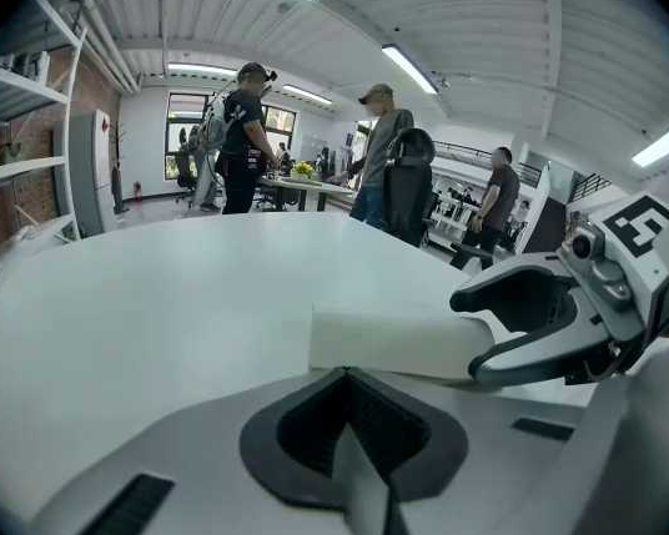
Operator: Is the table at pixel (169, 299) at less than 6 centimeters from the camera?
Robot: no
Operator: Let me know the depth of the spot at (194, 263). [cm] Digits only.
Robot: 20.8
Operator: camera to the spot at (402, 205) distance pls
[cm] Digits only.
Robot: 85.4
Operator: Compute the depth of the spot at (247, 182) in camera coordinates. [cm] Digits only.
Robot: 132.8
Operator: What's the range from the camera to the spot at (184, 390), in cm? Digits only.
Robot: 8.5
